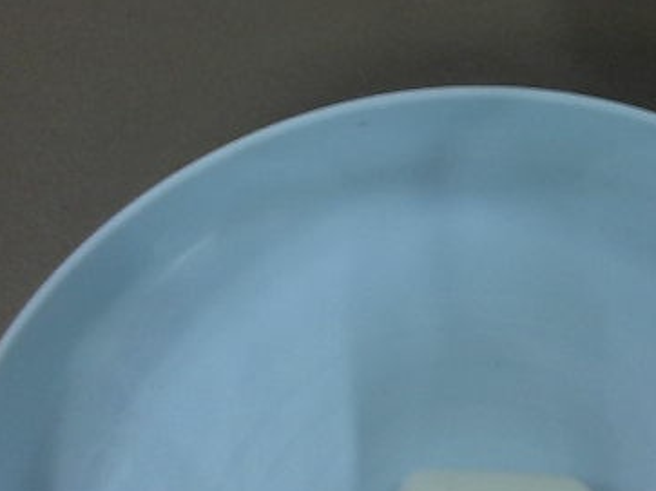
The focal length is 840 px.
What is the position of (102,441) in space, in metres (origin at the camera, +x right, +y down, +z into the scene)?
(-0.041, 0.036, 0.164)

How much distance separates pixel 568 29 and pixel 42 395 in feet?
0.377

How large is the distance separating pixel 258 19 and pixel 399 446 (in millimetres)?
85

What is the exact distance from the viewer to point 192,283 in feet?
0.513

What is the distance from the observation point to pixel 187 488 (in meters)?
0.165

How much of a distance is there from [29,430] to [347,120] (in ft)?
0.258

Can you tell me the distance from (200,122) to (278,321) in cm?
4.0

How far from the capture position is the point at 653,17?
0.491 ft

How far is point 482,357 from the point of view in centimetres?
15.7

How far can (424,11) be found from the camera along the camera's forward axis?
154mm

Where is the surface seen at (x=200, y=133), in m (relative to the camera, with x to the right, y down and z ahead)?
(-0.024, -0.021, 0.162)

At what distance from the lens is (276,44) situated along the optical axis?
0.519 ft

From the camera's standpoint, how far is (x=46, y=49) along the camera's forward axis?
163 mm

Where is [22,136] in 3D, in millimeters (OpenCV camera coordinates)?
(-57, -21, 165)

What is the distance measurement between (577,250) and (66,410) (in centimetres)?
9.6

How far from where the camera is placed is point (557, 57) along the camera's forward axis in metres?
0.153

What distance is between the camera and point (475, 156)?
0.145 meters

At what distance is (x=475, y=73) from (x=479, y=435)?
0.068 m
